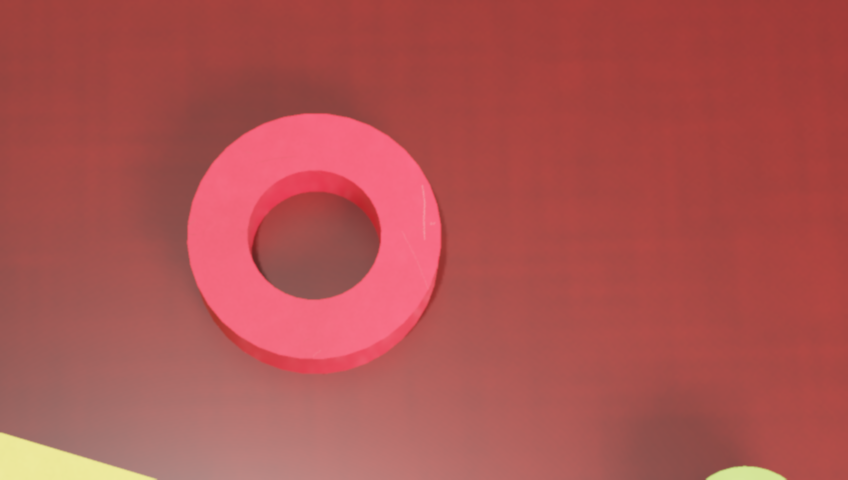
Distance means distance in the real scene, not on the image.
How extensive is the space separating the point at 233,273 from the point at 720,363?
0.12m

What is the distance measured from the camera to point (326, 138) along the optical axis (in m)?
0.53

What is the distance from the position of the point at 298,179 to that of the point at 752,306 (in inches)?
4.58

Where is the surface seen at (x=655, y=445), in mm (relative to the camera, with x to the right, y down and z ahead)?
(56, 50, 533)

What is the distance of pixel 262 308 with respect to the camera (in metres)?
0.52

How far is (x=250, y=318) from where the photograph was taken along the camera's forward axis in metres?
0.52

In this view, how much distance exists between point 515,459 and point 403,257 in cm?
5.7

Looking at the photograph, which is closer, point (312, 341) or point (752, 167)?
point (312, 341)

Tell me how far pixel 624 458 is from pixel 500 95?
0.317 feet

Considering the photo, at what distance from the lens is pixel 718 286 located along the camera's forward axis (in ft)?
1.78

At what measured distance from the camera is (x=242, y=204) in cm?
52.5

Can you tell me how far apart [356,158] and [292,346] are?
0.159 feet

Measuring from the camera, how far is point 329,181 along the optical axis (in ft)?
1.76

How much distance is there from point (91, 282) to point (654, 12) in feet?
0.52

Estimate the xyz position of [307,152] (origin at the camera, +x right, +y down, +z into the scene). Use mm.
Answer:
(-28, -21, 529)

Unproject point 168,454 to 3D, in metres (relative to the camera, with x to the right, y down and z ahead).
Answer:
(-0.062, 0.052, 0.529)

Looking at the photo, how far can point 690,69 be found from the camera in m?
0.56

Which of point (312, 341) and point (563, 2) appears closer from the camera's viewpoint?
point (312, 341)

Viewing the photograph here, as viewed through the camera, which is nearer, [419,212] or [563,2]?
[419,212]

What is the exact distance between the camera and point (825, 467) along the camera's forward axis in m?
0.53

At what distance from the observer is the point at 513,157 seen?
55.0cm
